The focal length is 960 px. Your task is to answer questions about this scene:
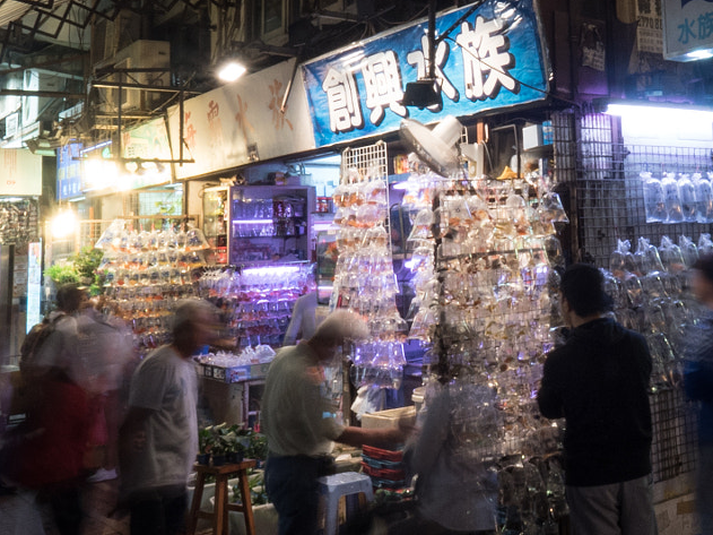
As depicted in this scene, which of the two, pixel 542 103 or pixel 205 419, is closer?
pixel 542 103

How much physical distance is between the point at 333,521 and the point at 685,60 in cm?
428

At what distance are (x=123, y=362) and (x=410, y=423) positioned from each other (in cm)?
457

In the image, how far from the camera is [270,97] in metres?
11.4

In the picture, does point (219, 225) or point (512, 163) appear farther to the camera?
point (219, 225)

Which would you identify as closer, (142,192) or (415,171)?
(415,171)

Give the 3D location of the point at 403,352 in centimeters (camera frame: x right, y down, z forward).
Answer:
(46, 70, 851)

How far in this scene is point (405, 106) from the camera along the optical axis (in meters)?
8.57

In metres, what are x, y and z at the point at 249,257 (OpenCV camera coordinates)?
(-1.13, -0.17, 11.98)

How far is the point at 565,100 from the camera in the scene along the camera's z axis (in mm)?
6720

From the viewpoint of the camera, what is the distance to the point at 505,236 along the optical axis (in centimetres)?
663

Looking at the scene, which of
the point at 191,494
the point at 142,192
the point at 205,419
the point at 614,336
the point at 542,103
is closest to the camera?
the point at 614,336

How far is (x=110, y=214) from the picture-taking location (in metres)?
16.9

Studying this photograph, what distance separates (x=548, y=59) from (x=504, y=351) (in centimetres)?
209

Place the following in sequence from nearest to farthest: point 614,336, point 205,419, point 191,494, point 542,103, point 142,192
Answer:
point 614,336 → point 542,103 → point 191,494 → point 205,419 → point 142,192

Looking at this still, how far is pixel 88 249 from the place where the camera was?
611 inches

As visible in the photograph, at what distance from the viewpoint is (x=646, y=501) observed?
4.78m

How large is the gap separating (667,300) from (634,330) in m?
0.40

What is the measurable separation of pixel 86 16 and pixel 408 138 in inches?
393

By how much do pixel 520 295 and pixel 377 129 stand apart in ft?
10.0

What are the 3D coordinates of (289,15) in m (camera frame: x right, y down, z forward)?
(-0.72, -2.95, 11.46)

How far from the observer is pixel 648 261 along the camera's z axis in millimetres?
6965

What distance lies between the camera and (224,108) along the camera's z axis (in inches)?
499
